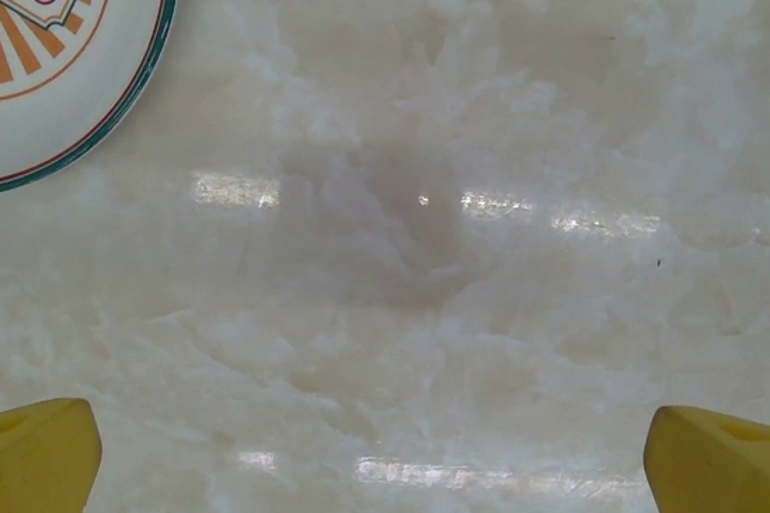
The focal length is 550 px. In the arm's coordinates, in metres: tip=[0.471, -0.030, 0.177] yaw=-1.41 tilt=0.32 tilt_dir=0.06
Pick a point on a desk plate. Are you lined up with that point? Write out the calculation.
Desk plate: at (27, 28)
Going straight down, the gripper lands at: (361, 256)
Offset right in the picture ≈ -0.143 m
Offset up in the picture ≈ 0.100 m
Picture right, in the arm's axes = (cos(yaw), sin(yaw)) = (cos(-1.41), sin(-1.41)) = (0.160, -0.987)
Picture up, in the arm's axes = (-sin(yaw), cos(yaw)) = (0.987, 0.160)
Move = offset right × picture right + offset up × picture up = -0.143 × (0.160, -0.987) + 0.100 × (0.987, 0.160) = (0.076, 0.157) m
Target = tip + move = (0.471, -0.030) + (0.076, 0.157) = (0.547, 0.127) m
Length of the move = √(0.076² + 0.157²) = 0.174 m
Lined up (within 0.02 m)? 0.174 ≥ 0.02, so no
